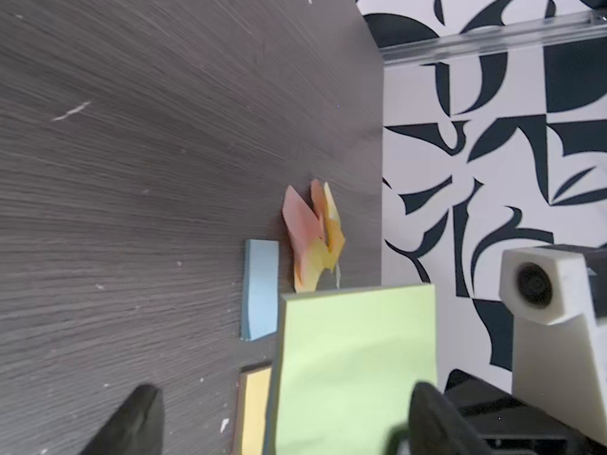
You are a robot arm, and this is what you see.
Moving forward 0.07m along where it's aimed, does the hand stay short of the yellow paper page near (356,340)?
A) No
B) Yes
A) No
Do you need to move left to be aligned with the yellow paper page near (356,340)?
A) Yes
B) No
B) No
